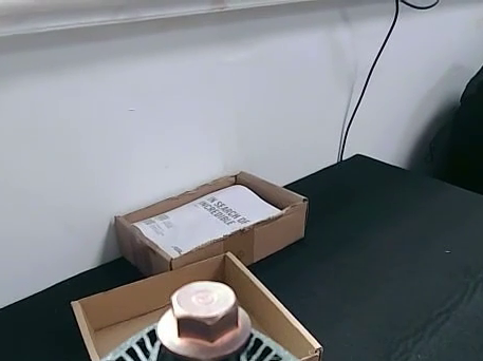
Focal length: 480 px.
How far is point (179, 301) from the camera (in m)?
0.11
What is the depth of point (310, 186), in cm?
70.8
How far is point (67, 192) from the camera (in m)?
0.49
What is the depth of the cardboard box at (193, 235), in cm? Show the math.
True span ≈ 20.7 cm
Opposite edges: (129, 260), (300, 196)
Span in the image = √((300 - 129)² + (260 - 196)²) = 183 px
Distance = focal length × true span / span in the image = 480 × 20.7 / 183 = 54.3 cm
